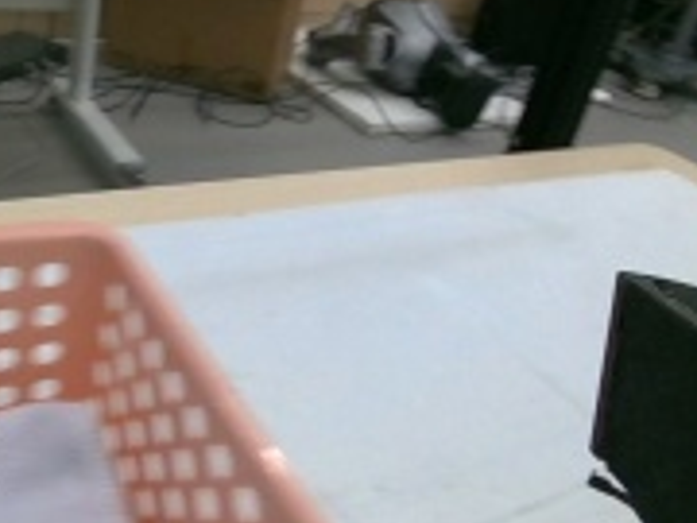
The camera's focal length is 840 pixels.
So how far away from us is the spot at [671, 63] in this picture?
~365.0 centimeters.
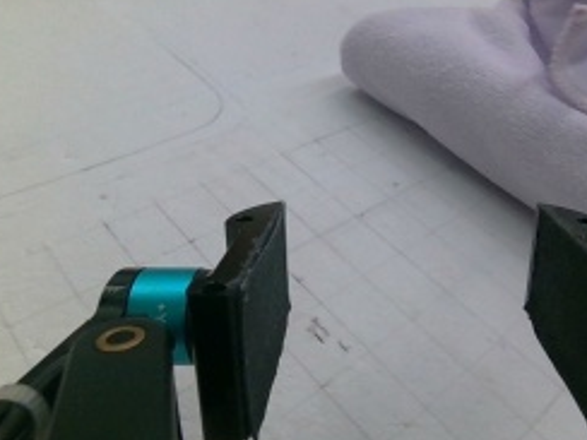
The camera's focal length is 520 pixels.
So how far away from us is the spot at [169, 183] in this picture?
~21.1 centimeters.
